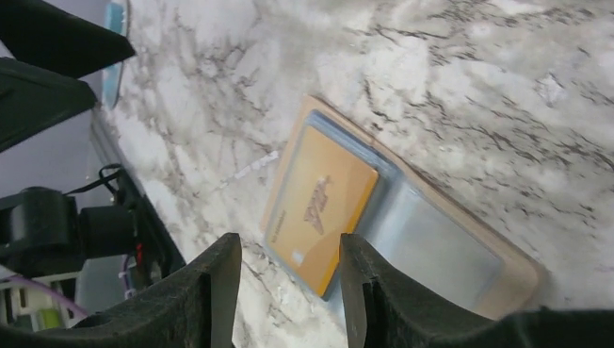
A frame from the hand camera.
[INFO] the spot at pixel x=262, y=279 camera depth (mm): 303
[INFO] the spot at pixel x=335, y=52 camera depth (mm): 236
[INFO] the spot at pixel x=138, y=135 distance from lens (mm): 518
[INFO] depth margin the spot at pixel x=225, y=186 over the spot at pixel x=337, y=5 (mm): 110
